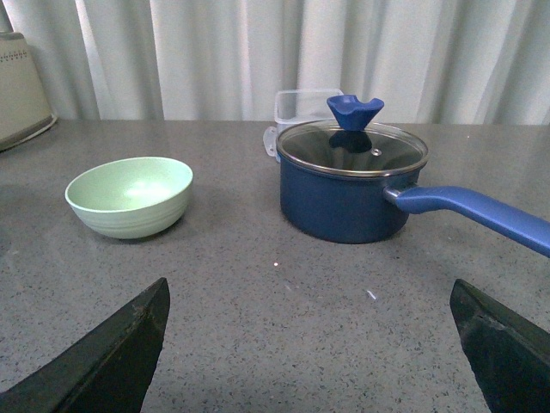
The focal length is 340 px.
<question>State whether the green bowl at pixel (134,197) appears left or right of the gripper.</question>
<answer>left</answer>
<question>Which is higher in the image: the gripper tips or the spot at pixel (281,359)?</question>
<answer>The gripper tips.</answer>
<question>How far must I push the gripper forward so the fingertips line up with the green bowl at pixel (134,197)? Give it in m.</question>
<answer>0.314</answer>
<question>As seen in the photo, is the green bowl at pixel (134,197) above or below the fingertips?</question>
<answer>Above.</answer>
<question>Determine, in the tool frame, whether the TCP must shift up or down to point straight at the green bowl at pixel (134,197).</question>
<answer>down</answer>
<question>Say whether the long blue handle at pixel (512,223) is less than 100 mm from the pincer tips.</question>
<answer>No.</answer>
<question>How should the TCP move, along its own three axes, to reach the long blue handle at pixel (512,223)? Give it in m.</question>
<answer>0.161 to the right, then 0.059 down, then 0.130 forward</answer>
